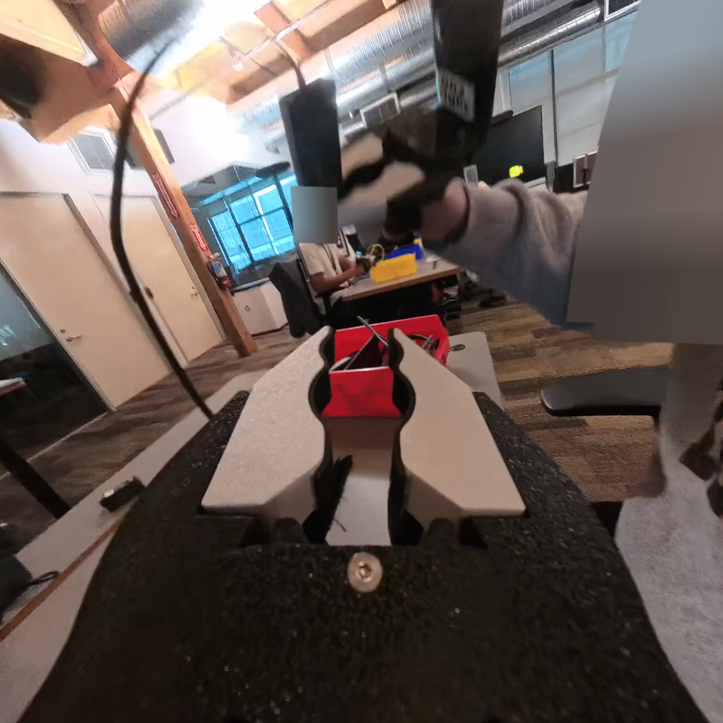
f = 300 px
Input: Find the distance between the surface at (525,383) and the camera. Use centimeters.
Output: 168.1 centimeters
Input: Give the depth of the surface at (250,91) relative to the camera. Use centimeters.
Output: 469.0 centimeters
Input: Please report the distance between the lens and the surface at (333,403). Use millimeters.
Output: 549 millimeters
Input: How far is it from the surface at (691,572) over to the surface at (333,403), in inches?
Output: 17.9 inches
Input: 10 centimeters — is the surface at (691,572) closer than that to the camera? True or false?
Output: false
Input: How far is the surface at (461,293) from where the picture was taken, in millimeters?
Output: 3534 millimeters
